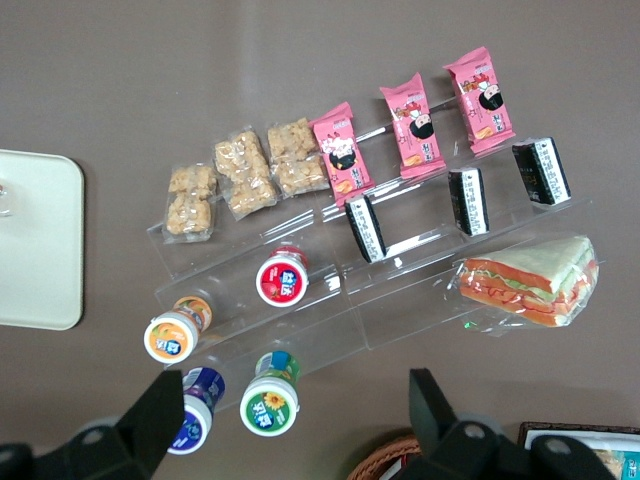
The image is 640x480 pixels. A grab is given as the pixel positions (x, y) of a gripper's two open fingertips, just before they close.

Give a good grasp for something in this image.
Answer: [[254, 262], [314, 288]]

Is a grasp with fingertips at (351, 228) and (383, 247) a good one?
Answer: No

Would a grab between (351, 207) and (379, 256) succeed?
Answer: No

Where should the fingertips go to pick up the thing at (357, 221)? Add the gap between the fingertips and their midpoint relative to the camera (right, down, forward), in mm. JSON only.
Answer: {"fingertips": [[342, 233], [384, 219]], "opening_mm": 52, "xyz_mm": [47, -17, 460]}

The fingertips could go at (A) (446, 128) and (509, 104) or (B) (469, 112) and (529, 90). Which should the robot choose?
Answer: A

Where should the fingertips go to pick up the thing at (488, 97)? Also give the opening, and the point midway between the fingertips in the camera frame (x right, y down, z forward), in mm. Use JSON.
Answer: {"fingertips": [[446, 121], [503, 92]], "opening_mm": 84, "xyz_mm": [202, -180, 515]}

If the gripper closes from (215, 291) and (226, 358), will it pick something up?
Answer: No

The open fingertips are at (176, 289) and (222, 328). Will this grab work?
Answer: No

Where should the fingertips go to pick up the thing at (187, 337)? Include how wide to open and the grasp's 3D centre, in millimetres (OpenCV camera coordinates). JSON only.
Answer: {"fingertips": [[155, 306], [203, 351]], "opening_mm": 78, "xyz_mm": [-170, 104, 452]}

